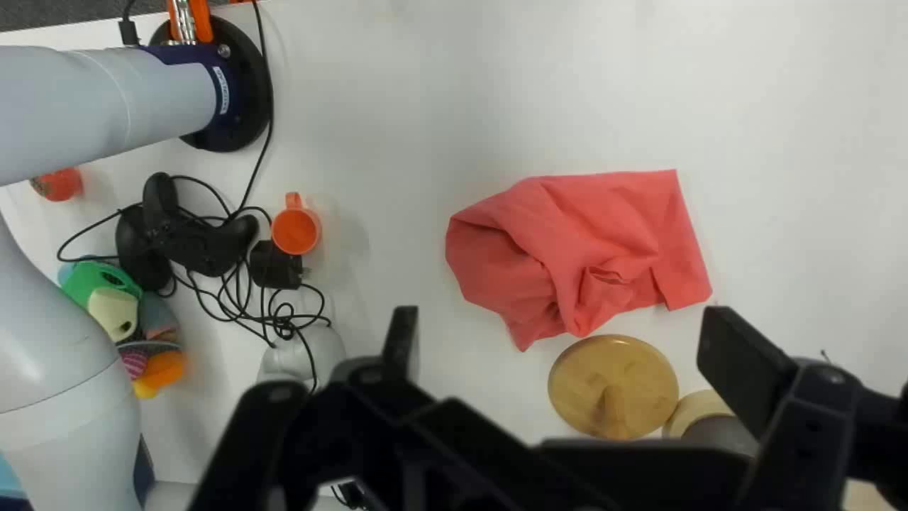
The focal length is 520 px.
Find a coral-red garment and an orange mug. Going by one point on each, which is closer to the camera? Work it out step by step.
Coral-red garment: at (582, 244), depth ≈ 53.3 cm
Orange mug: at (297, 228), depth ≈ 66.5 cm
Depths: 53.3 < 66.5
Answer: coral-red garment
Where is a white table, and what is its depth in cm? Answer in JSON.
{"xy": [397, 106], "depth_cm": 61.0}
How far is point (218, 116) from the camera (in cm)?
60.4
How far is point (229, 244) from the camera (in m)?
0.686
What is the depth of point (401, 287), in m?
0.714
